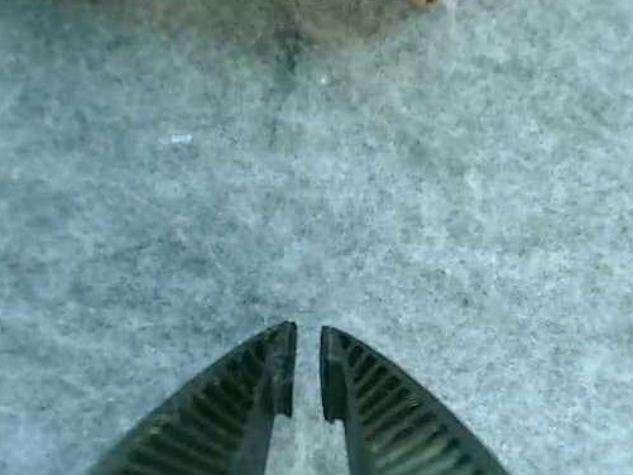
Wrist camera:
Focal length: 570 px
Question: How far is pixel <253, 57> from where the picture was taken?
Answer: 140 millimetres.

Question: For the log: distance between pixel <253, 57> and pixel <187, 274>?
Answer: 55 millimetres.

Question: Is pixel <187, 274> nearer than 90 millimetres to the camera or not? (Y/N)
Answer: N.

